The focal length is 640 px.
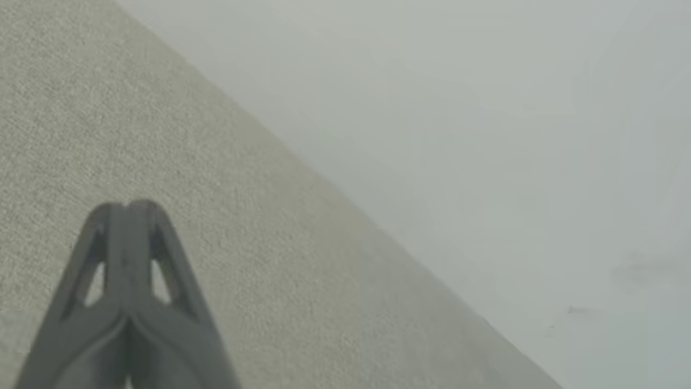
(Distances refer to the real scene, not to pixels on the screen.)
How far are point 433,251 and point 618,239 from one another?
216 millimetres

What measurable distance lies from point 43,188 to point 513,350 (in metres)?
0.46

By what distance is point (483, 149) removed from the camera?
2.604 feet

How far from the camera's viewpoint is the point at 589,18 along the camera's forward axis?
709 millimetres

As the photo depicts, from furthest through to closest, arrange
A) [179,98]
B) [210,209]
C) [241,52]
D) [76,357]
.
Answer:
[241,52]
[179,98]
[210,209]
[76,357]

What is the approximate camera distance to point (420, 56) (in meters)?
0.71

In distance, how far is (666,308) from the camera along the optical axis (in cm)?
98.4

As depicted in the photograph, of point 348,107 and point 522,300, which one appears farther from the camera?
point 522,300

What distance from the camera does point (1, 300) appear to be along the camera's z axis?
19.4 centimetres

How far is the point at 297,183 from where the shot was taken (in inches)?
17.70

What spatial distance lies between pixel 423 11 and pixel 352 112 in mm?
131

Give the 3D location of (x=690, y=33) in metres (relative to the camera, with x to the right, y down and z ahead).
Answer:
(0.330, -0.160, 0.732)

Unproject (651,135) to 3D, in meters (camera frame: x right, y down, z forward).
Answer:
(0.322, -0.066, 0.804)

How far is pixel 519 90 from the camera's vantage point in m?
0.75

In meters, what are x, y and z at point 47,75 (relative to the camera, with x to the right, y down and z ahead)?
(-0.141, -0.059, 0.284)

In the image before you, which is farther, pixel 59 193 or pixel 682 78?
pixel 682 78

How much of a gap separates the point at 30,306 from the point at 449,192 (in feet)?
2.19

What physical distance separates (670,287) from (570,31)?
0.42 metres

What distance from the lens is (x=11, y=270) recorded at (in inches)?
8.00

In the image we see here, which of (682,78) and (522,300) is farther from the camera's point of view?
(522,300)

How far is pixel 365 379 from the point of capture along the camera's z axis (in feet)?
1.17

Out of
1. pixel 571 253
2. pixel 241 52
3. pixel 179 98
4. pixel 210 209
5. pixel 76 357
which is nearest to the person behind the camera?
pixel 76 357

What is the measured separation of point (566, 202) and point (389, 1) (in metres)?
0.35
